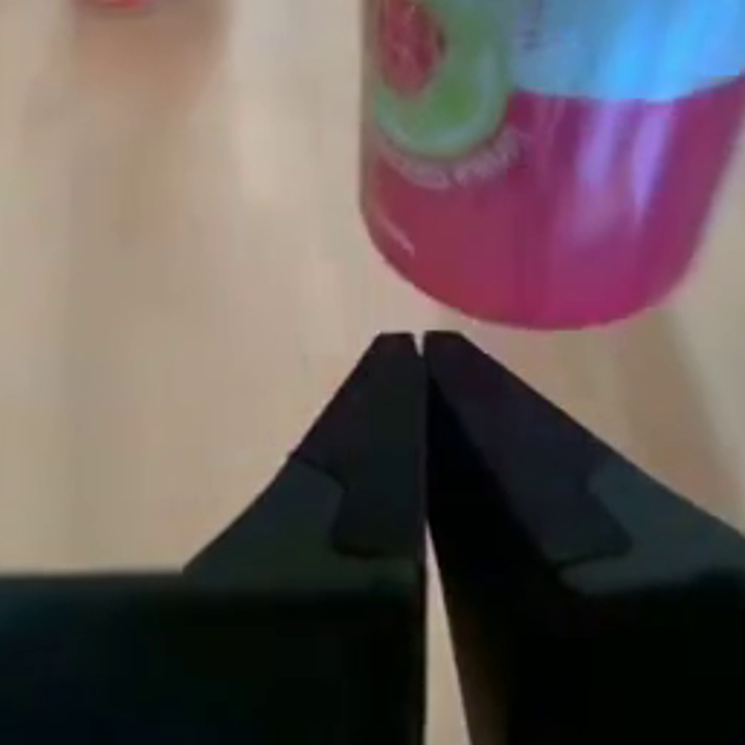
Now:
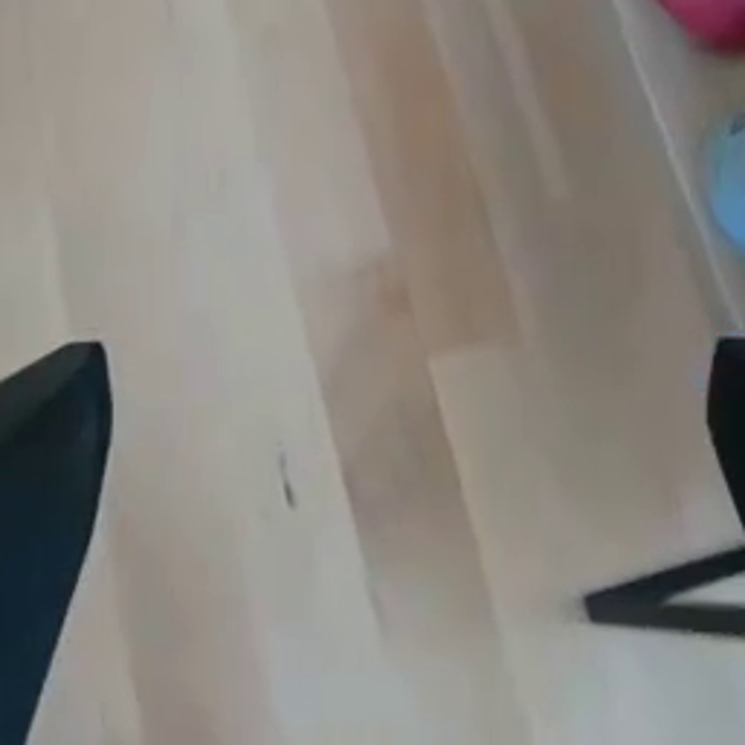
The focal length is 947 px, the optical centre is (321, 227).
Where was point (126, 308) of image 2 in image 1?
hidden
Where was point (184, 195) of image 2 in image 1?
hidden
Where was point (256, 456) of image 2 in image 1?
out of view
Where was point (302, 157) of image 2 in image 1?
hidden
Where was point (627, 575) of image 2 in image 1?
out of view
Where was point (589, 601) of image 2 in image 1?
out of view
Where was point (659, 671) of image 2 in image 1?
out of view
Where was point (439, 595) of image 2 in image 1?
out of view
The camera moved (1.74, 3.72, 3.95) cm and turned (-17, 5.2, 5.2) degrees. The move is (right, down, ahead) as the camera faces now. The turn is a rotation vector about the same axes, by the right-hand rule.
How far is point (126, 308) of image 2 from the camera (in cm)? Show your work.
Same point in image 1: hidden, so can't triangulate
Depth by eye ≈ 38.1 cm
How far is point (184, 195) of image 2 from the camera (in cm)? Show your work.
Same point in image 1: hidden, so can't triangulate
Depth by eye ≈ 40.2 cm
